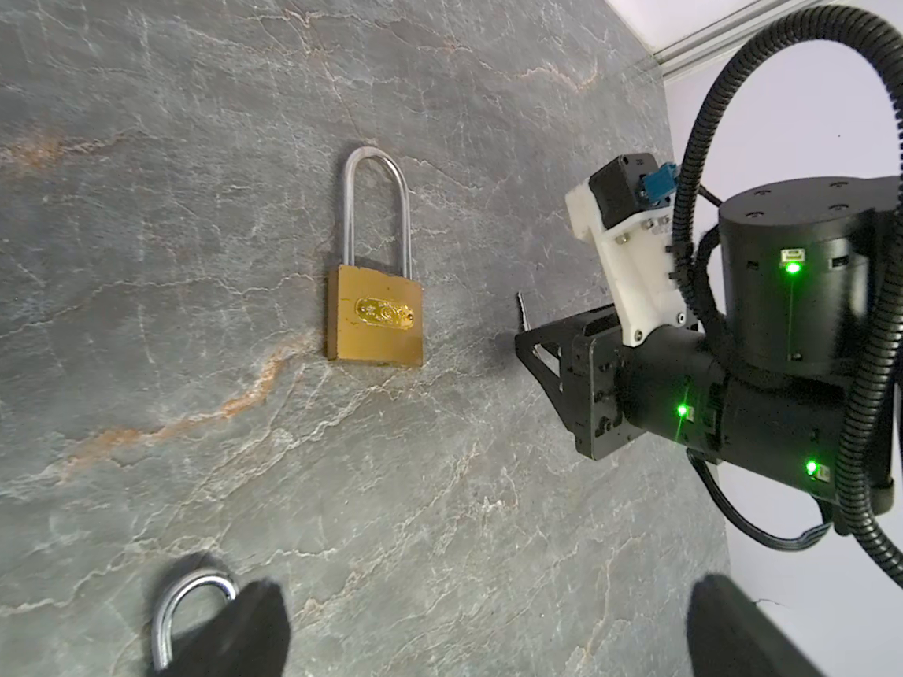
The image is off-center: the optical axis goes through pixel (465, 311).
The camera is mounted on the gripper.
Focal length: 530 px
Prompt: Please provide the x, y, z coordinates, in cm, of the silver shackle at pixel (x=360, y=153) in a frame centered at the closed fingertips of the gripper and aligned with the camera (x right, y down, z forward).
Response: (-6.5, -13.3, 20.7)

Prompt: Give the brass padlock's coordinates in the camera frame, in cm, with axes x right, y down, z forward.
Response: (-5.4, -0.5, 27.2)

